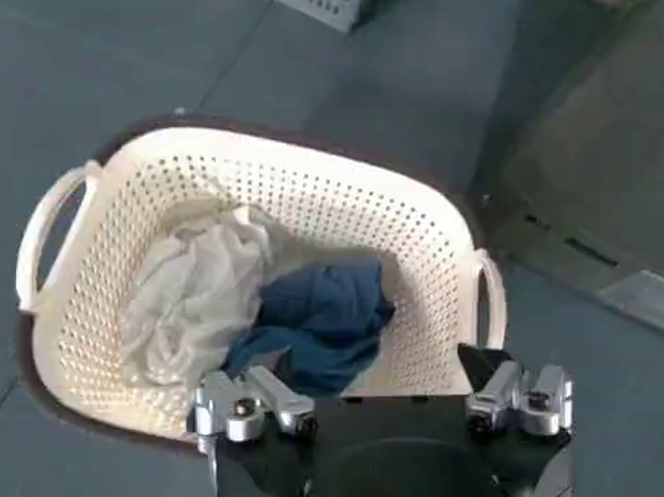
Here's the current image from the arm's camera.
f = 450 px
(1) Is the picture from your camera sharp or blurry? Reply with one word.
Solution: Blurry
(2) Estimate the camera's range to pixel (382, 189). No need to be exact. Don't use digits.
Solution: Five hundred twenty-eight millimetres
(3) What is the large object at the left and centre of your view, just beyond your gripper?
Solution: It is a cream-coloured plastic basket with small holes and two handles.
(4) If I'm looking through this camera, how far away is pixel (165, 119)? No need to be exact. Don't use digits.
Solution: Four hundred ninety millimetres
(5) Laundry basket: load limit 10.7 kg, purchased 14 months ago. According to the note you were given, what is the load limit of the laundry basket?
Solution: 10.7 kg
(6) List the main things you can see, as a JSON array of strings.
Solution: ["cream laundry basket", "white cloth", "dark blue cloth", "gripper", "grey floor", "part of a pale perforated object"]
